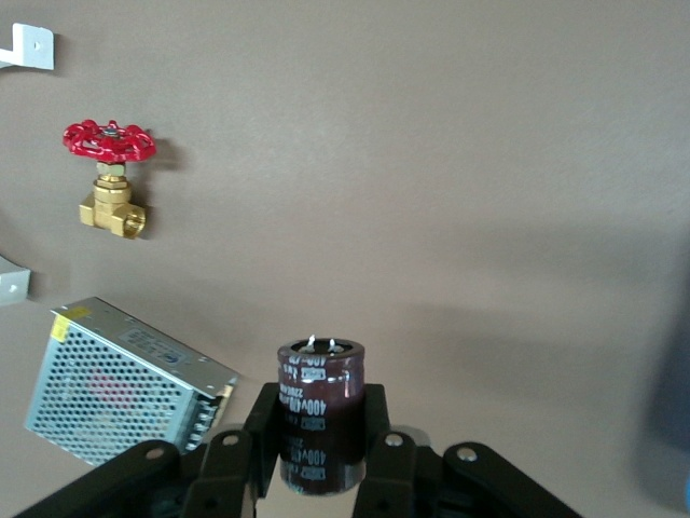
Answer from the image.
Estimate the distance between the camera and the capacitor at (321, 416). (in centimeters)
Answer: 13.1
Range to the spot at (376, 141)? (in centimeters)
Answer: 26.5
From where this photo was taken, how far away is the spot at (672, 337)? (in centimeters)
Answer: 25.6
